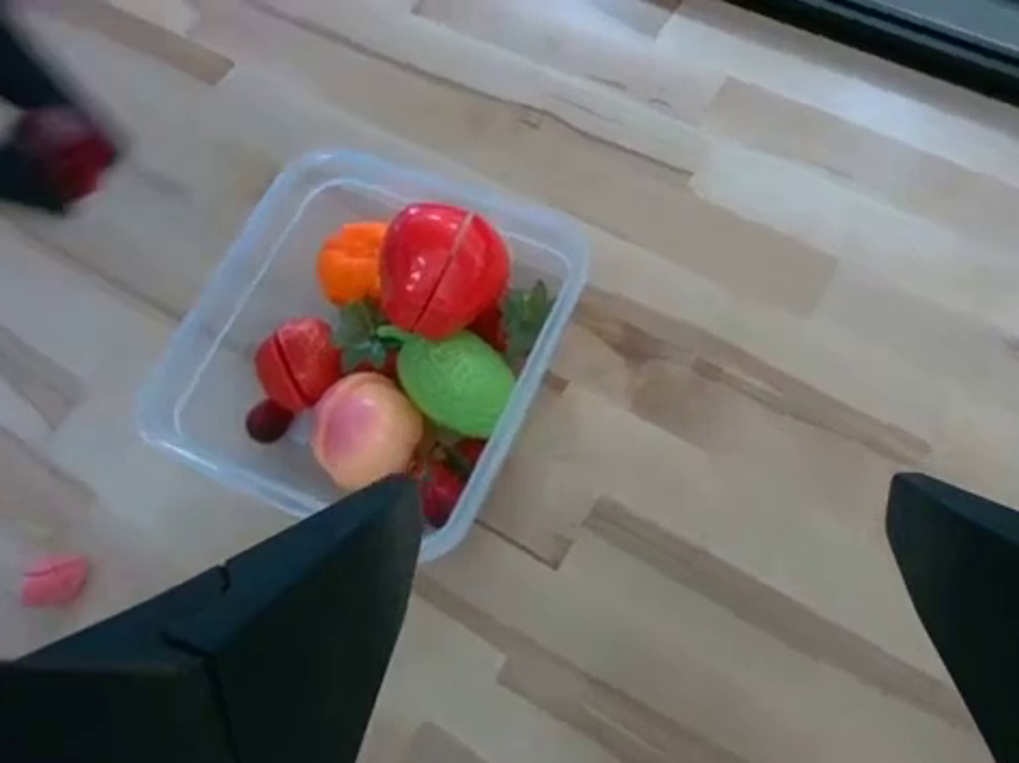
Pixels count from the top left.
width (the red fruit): 5.8cm
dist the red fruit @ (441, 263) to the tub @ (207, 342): 12.8cm
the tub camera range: 33.6cm
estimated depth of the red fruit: 30.8cm
